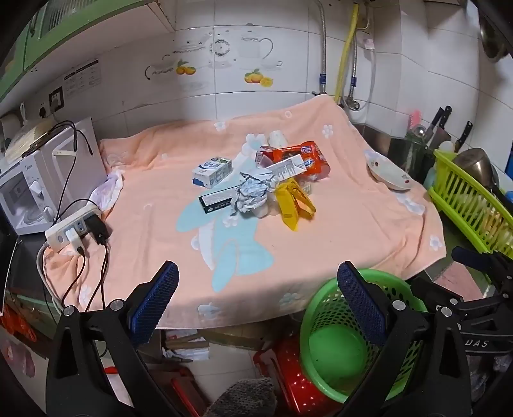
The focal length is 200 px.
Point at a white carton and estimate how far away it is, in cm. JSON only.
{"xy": [211, 171], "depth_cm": 49.9}
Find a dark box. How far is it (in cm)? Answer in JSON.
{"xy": [216, 201], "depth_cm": 43.2}
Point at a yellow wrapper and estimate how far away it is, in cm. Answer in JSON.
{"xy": [293, 202], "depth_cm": 37.1}
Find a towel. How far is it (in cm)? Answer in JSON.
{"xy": [320, 231], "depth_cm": 38.6}
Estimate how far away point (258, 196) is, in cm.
36.7
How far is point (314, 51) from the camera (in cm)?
52.6
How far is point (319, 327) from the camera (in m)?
0.444
